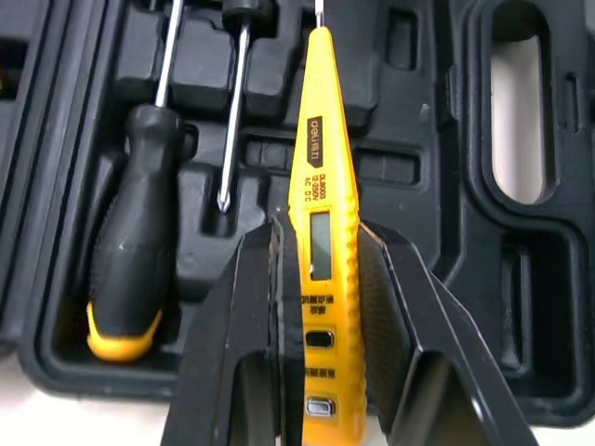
From the camera, how far is point (271,107)? Reply in plain English. The distance between the lens and point (271,107) is 13.3 centimeters.
Which has the larger depth value, point (68,282) or point (534,182)? Reply in plain English. Of point (68,282) and point (534,182), the one sitting further away is point (534,182).
The yellow tester pen at (321,158) vs point (248,161): is the first one nearer the camera? Yes
How far away does point (268,122) sit from the point where this was shot? Reply in plain English. The camera sees point (268,122) at a depth of 13.4 centimeters.
Please give distance of point (67,165) from the yellow tester pen at (321,158). Reply in plain English. The Euclidean distance from point (67,165) to the yellow tester pen at (321,158) measures 8.0 centimeters.
How far into the scene is point (19,317), counting from the camera? Reply in plain English. From the lens, point (19,317) is about 10.6 centimeters away.
